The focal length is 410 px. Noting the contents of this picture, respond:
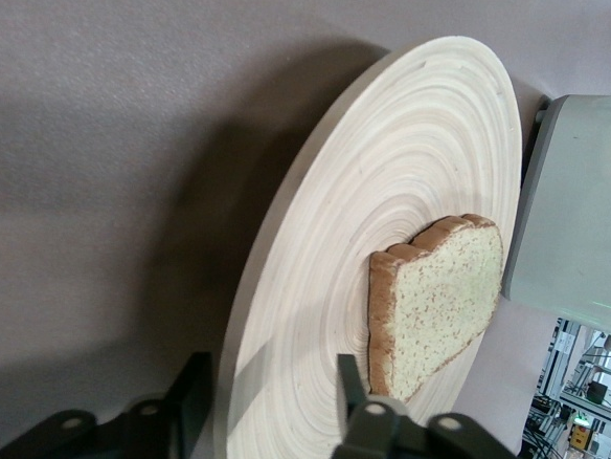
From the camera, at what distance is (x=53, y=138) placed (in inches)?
4.54

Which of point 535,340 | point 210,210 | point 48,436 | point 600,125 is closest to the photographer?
point 48,436

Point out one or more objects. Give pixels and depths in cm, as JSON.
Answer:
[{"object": "plate", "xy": [400, 171], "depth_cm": 22.6}, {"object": "toast", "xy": [442, 306], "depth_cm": 28.2}]

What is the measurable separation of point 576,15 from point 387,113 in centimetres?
44.8

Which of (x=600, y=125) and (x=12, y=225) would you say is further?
(x=600, y=125)

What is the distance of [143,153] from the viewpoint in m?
0.136

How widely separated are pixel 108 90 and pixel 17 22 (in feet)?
0.086

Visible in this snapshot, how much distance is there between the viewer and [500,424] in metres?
0.778

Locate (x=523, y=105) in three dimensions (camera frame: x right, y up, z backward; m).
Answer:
(0.221, 0.125, -0.414)

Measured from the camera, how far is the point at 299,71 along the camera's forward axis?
0.180 metres

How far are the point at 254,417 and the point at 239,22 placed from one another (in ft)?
0.502

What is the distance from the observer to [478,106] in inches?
9.67

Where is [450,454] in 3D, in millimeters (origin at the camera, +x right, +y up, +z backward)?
(35, -55, -97)

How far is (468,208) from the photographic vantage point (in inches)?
12.18

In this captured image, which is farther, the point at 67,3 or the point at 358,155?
the point at 358,155

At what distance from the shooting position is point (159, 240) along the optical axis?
0.485 feet

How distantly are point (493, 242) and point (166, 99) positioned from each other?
0.270 metres

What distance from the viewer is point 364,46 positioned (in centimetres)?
20.8
